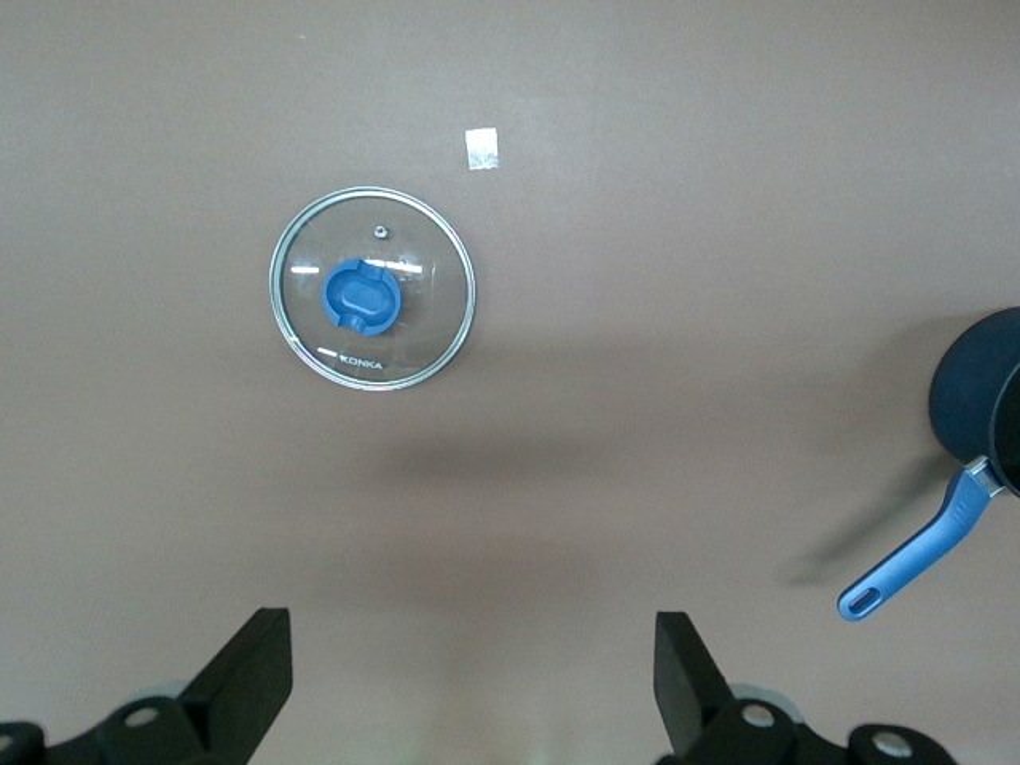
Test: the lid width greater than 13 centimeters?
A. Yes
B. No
A

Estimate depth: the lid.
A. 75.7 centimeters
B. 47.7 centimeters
B

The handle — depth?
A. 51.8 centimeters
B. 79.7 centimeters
A

